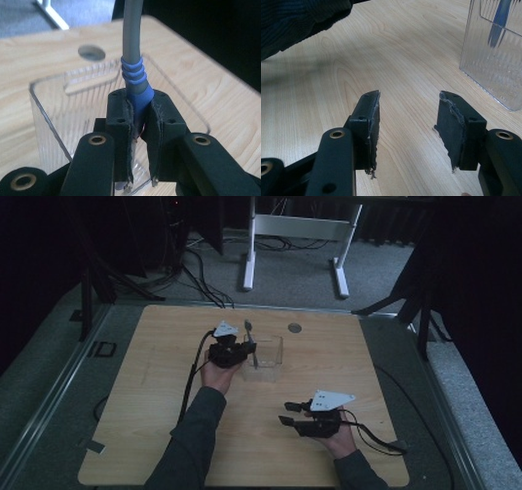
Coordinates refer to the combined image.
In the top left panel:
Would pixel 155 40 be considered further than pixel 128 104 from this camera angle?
Yes

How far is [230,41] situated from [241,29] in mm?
77

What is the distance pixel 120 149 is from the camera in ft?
0.264

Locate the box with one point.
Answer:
[49,110]

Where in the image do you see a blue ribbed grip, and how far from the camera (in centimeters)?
(134,79), 9.2 centimeters

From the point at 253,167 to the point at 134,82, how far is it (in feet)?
0.954

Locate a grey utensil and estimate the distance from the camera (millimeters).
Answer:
(132, 27), 83 millimeters

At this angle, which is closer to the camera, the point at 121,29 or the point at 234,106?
the point at 234,106

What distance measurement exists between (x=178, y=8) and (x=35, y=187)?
1472mm

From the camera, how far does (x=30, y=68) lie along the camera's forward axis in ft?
0.999

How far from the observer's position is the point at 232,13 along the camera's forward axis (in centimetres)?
115.7

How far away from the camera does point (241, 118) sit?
1.227ft

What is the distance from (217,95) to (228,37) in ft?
3.096

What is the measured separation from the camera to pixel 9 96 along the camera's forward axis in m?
0.258

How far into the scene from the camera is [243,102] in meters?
0.411

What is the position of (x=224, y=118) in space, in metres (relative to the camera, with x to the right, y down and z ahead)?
(0.155, 0.034, 0.360)

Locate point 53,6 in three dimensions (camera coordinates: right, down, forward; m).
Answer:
(-0.634, -0.757, 1.712)

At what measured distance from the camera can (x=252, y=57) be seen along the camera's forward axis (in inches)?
45.01

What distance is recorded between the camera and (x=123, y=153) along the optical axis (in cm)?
8.1

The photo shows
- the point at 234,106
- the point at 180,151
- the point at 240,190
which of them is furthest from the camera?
the point at 234,106
